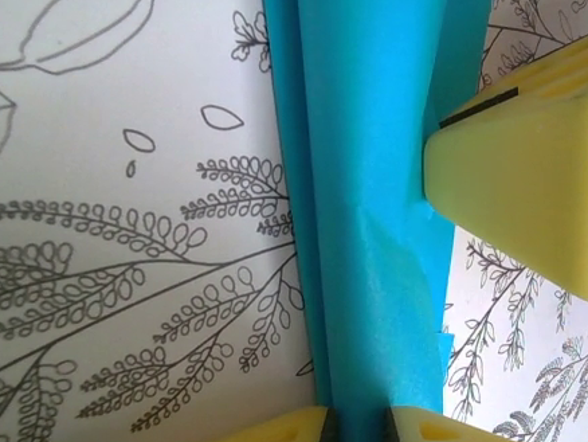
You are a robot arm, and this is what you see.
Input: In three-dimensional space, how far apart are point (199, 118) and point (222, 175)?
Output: 9 mm or so.
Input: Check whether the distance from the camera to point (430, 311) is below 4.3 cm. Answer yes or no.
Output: no
